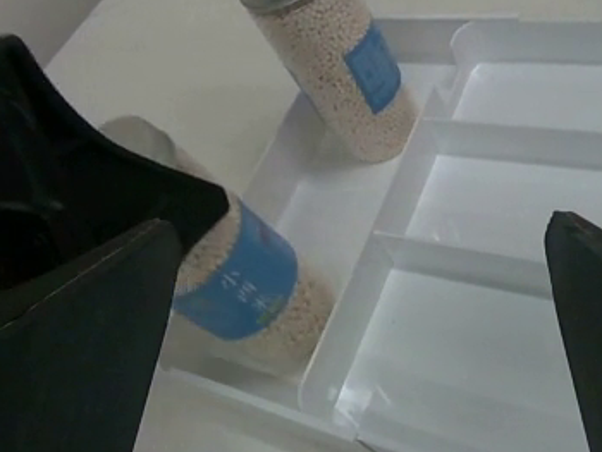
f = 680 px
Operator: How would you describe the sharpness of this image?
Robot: The image is somewhat soft and blurry, with little fine detail.
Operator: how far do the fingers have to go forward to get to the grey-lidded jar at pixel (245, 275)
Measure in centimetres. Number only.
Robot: 7.3
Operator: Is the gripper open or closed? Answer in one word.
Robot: Open
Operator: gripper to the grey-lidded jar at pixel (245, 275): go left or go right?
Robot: left
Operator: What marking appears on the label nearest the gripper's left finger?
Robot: White Chinese characters
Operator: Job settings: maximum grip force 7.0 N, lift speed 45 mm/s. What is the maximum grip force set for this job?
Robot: The maximum grip force is set to 7.0 N.
